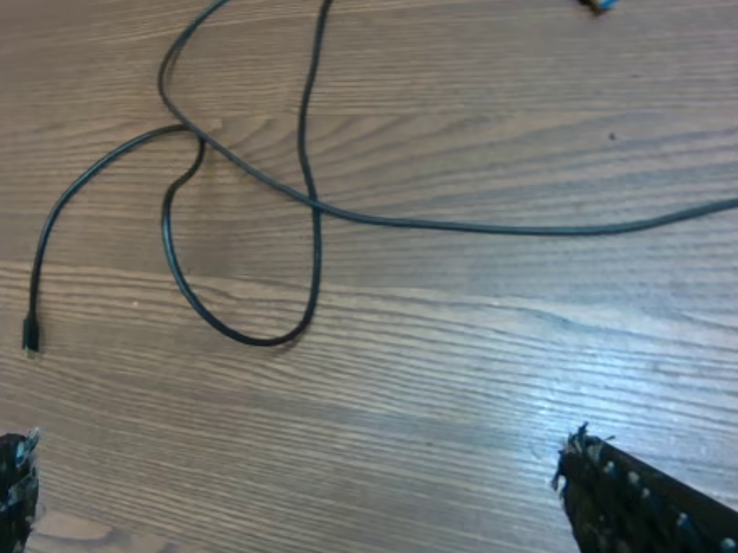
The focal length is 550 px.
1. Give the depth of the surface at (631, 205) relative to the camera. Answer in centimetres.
32.2
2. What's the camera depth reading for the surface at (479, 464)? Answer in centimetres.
29.0
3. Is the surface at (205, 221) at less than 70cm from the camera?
Yes
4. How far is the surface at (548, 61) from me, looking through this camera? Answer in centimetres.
36.0
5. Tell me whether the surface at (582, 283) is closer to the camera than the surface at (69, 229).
Yes
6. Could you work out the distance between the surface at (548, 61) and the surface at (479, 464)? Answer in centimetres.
25.1
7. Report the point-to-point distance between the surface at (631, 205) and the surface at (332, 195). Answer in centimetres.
17.3
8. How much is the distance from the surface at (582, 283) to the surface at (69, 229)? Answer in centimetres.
34.8
